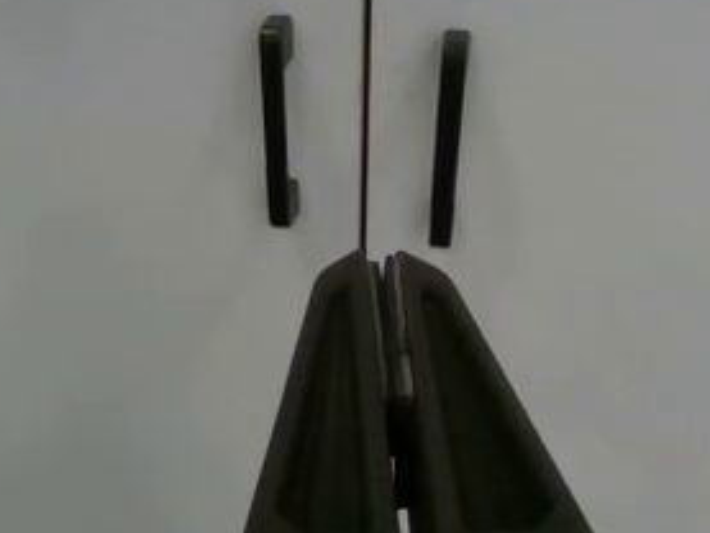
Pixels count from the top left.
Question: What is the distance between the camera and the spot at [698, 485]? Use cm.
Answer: 48.1

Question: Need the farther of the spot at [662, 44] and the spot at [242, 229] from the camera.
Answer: spot at [242, 229]

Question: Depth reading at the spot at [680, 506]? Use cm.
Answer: 49.1

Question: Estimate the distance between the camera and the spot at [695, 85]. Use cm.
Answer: 37.2

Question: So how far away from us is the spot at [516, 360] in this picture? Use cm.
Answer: 45.6

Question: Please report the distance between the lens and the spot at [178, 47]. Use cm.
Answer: 39.9

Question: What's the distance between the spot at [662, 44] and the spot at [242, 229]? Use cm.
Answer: 21.9

